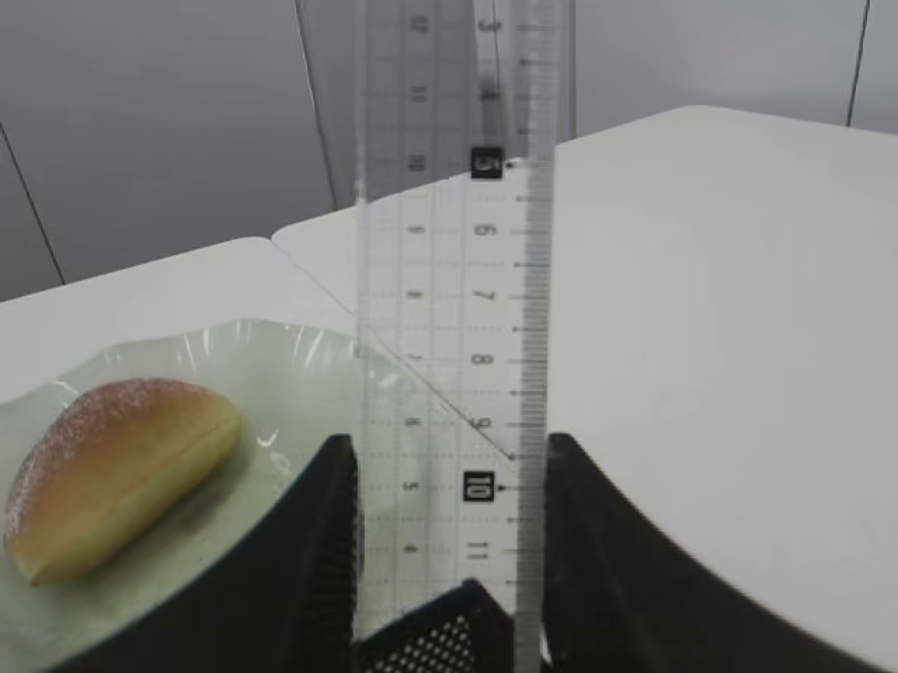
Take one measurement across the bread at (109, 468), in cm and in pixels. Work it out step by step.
True span ≈ 6.4 cm
Opposite edges: (61, 413), (156, 522)
Span in pixels = √((156 - 61)² + (522 - 413)²) = 145 px
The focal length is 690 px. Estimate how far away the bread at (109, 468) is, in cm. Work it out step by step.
Distance from the camera = focal length · true span / span in pixels = 690 · 6.4 / 145 = 30.5 cm
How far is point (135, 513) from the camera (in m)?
0.300
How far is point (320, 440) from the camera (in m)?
0.362
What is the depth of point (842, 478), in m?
0.315
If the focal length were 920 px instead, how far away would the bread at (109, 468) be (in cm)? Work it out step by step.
Distance from the camera = focal length · true span / span in pixels = 920 · 6.4 / 145 = 40.6 cm
